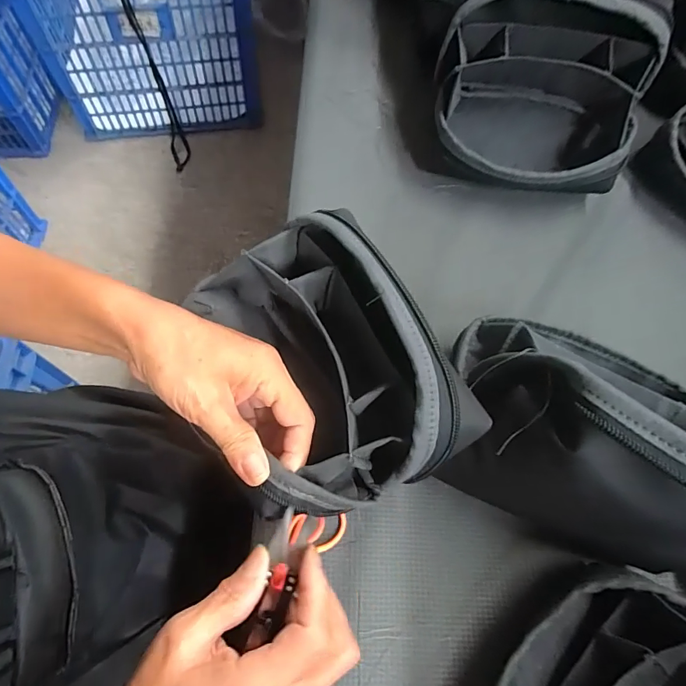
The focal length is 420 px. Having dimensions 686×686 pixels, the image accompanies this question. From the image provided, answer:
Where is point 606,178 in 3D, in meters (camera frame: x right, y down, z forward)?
(0.217, -0.136, 0.386)

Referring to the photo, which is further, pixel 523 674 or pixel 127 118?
pixel 127 118

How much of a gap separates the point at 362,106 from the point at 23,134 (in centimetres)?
164.8

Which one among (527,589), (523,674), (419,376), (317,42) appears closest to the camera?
(419,376)

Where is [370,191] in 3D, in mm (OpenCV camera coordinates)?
(24, -148, 431)

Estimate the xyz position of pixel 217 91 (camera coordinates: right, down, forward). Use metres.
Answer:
(-0.450, -0.881, 1.491)

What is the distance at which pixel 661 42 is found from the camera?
36.1cm

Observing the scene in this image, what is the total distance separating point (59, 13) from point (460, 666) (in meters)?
1.788

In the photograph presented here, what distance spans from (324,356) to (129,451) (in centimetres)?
23.8

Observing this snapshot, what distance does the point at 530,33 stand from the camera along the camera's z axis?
1.225ft

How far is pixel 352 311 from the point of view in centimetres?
27.6

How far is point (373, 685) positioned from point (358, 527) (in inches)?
3.51

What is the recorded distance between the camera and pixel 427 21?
17.27 inches

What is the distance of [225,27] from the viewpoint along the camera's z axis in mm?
1325

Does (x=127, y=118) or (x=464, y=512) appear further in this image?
(x=127, y=118)

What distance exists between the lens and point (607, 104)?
1.326 feet

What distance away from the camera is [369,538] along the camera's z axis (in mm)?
281

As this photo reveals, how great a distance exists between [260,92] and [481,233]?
1.401m

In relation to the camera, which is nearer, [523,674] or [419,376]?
[419,376]

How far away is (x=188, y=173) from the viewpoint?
1477 mm

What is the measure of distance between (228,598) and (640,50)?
48.7 cm

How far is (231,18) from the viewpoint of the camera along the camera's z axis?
1299mm

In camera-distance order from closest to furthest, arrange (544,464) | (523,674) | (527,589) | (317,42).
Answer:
(544,464) → (523,674) → (527,589) → (317,42)
